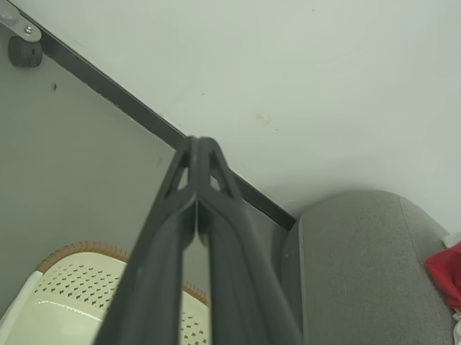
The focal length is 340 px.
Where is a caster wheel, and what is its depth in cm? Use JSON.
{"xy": [26, 54], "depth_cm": 59.5}
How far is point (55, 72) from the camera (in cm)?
66.4
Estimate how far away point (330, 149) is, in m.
0.700
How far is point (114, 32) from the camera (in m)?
0.620
